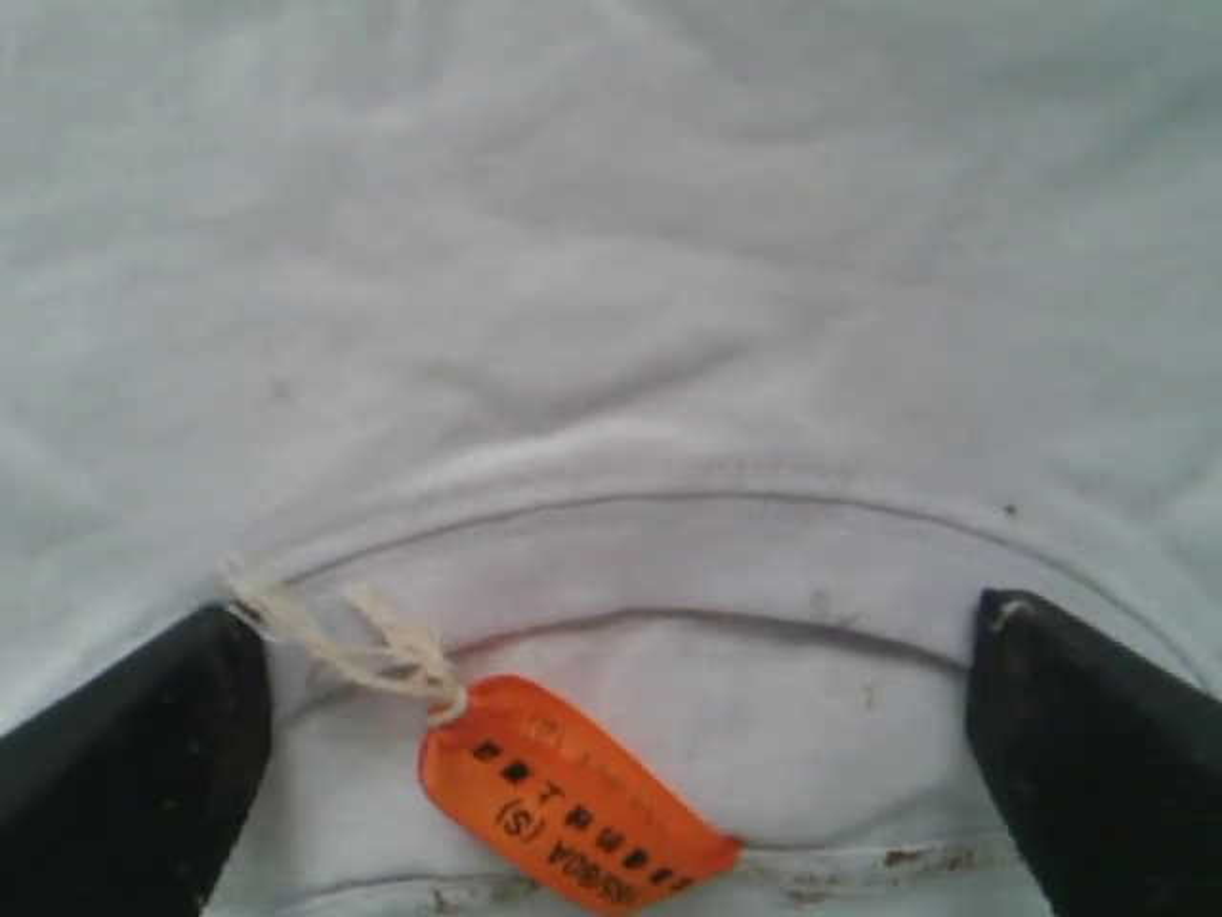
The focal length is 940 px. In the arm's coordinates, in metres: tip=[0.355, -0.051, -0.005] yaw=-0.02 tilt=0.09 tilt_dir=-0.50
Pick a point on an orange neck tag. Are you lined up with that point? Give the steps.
Orange neck tag: at (575, 803)
Spot straight below the gripper: (614, 630)
Gap right in the image ≈ -0.006 m
Gap up in the image ≈ -0.013 m
Image right, in the arm's axes = (cos(yaw), sin(yaw)) = (cos(-0.02), sin(-0.02)) = (1.000, -0.020)
Image up, in the arm's axes = (-sin(yaw), cos(yaw)) = (0.020, 1.000)
Move = gap right × image right + gap up × image up = -0.006 × (1.000, -0.020) + (-0.013) × (0.020, 1.000) = (-0.006, -0.013) m
Goal = tip + move = (0.355, -0.051) + (-0.006, -0.013) = (0.349, -0.064) m
Length of the move = √((-0.006)² + (-0.013)²) = 0.014 m
Lined up (within 0.02 m)? 0.014 < 0.02, so yes
